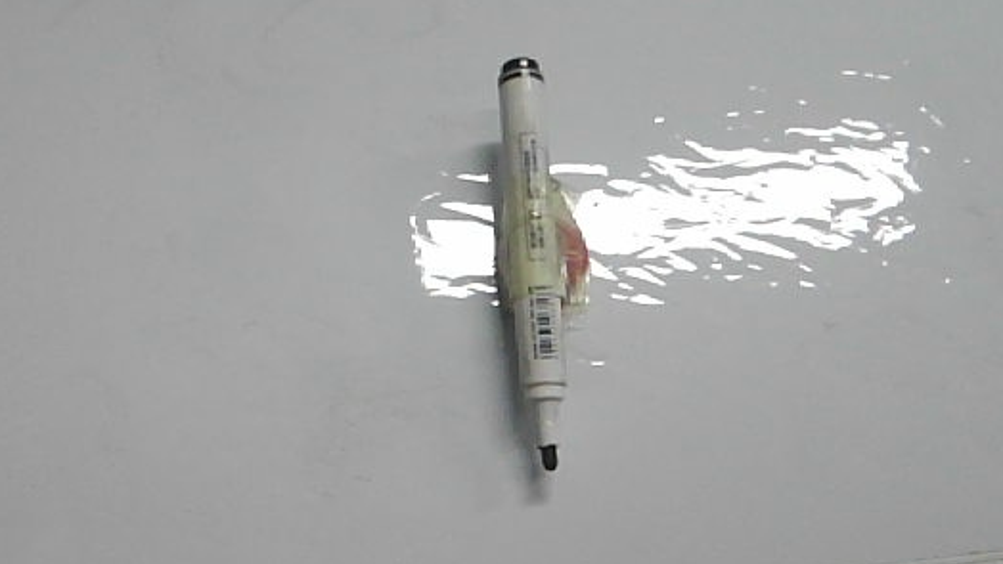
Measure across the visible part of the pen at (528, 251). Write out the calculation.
Actual size ~ 13.8 cm
Edge pixels: (508, 61), (553, 469)
Size in pixels = sqrt((553 - 508)**2 + (469 - 61)**2) = 410 px
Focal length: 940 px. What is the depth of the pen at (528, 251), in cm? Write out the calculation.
Depth = focal length * actual size / size in pixels = 940 * 13.8 / 410 = 31.6 cm
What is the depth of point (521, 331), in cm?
29.5
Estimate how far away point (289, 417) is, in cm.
30.6
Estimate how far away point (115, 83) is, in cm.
34.8
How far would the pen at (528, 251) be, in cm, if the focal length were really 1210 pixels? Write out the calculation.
Depth = focal length * actual size / size in pixels = 1210 * 13.8 / 410 = 40.7 cm
